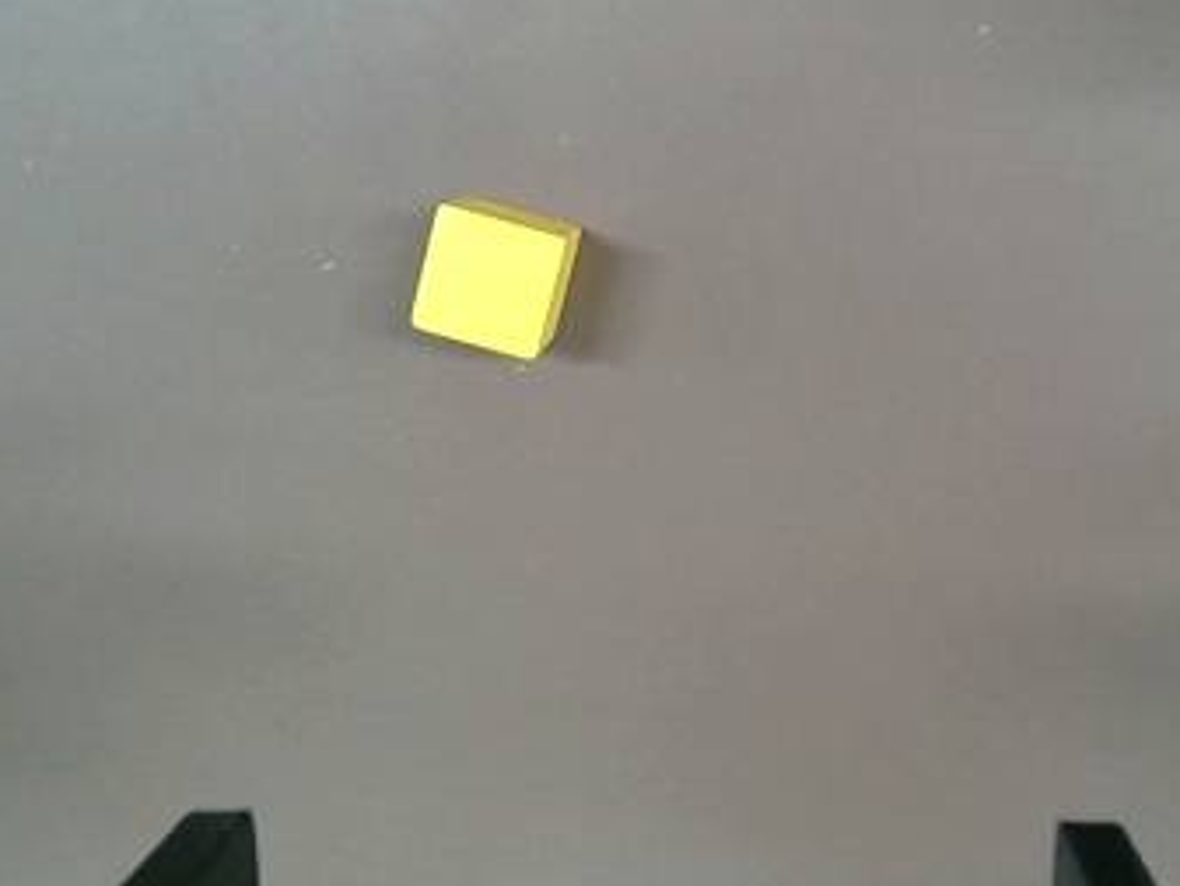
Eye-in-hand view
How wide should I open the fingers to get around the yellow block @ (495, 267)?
2.1 inches
